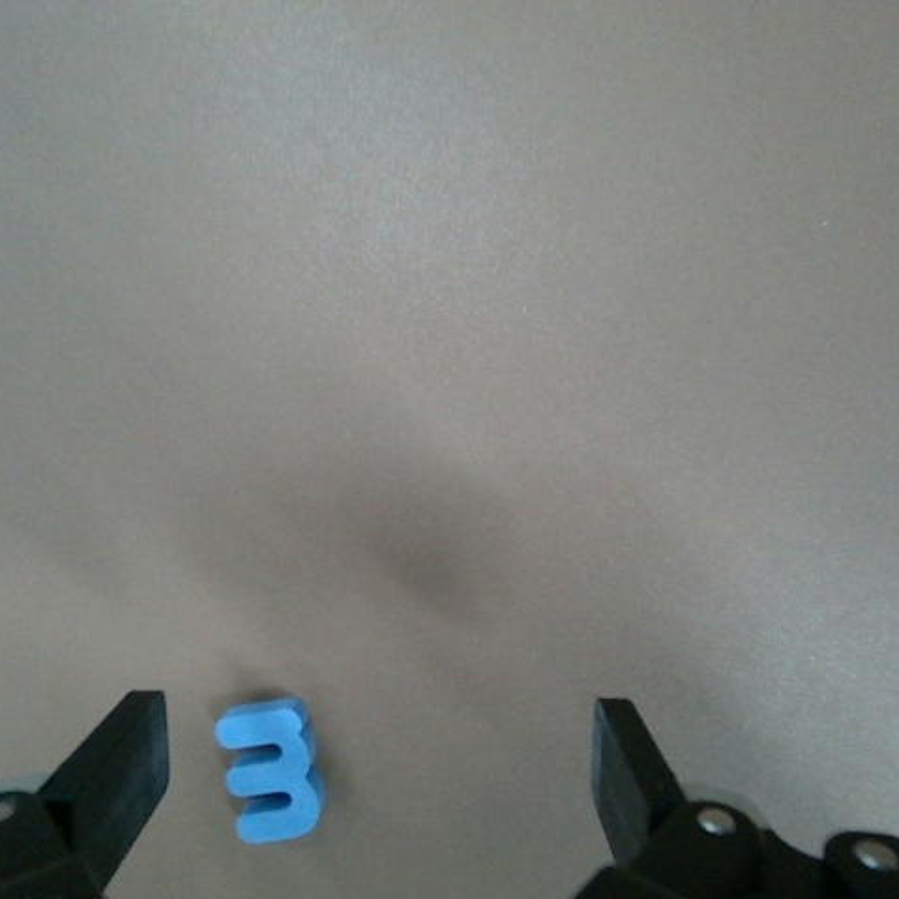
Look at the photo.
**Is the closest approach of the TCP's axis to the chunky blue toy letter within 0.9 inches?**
No

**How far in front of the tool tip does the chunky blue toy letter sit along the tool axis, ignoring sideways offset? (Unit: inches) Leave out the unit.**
1.2

